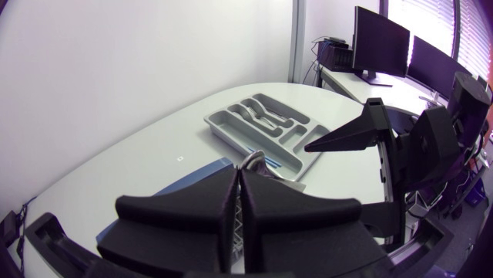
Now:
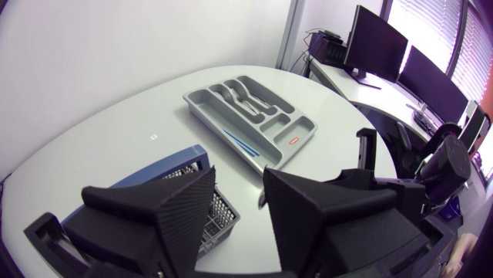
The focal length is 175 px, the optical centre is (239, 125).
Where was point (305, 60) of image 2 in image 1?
[316, 70]
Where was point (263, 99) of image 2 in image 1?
[279, 113]
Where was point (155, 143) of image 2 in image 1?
[182, 164]
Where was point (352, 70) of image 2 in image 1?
[362, 73]
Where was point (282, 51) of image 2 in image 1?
[292, 64]
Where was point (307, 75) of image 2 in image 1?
[320, 84]
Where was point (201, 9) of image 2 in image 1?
[210, 34]
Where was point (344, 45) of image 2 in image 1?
[350, 48]
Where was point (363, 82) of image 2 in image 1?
[375, 82]
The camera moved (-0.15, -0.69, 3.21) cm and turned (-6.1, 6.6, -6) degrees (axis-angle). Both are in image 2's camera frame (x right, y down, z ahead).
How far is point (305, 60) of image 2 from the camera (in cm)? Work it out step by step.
Same point in image 1: (316, 70)
Lens distortion: too large to triangulate
Depth: about 138.2 cm
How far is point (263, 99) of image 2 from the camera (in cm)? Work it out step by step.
Same point in image 1: (279, 113)
Lens distortion: small
Without the rotation = (279, 113) rotated by (6.1, -6.6, 6) degrees = (261, 98)
Parallax in x = 261 - 263 = -2 px, too small to triangulate
Depth: about 64.6 cm
